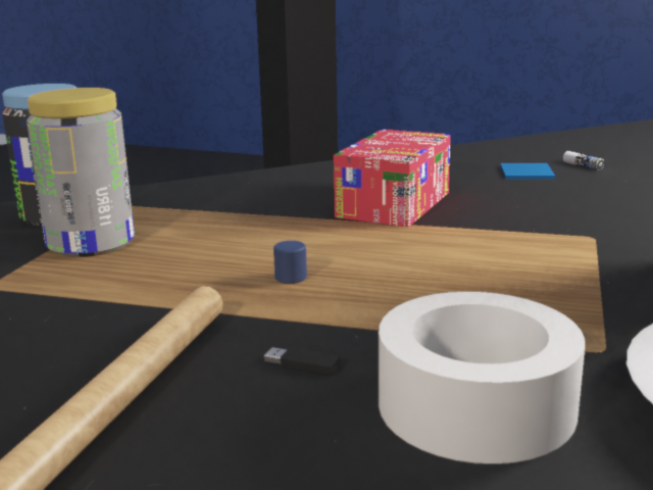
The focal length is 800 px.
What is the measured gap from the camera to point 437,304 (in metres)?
0.489

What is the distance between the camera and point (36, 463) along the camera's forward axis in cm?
38.8

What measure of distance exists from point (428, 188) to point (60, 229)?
1.173ft

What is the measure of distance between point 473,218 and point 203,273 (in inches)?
11.10

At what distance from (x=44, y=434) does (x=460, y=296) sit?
255 millimetres

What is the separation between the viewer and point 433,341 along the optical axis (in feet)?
1.609

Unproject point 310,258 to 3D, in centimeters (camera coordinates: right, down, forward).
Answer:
(-1.4, 1.2, 70.1)

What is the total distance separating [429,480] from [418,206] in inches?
16.56

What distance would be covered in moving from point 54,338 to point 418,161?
0.382m

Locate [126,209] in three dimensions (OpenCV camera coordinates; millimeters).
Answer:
(-183, -32, 727)

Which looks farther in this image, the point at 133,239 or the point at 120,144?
the point at 133,239

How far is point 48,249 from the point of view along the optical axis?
2.421 ft

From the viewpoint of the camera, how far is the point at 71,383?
50.4 centimetres

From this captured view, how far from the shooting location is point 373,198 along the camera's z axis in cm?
78.0

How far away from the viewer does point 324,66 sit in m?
2.491

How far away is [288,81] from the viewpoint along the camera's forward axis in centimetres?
245.7

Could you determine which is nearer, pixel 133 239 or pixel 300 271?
pixel 300 271

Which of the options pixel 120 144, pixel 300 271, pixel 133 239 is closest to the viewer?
pixel 300 271

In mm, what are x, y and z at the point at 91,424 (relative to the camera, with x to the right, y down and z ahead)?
(-126, 96, 428)

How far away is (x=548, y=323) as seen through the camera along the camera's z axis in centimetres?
46.2

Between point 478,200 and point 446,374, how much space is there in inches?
18.44

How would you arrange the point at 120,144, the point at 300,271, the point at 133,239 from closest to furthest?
the point at 300,271 → the point at 120,144 → the point at 133,239
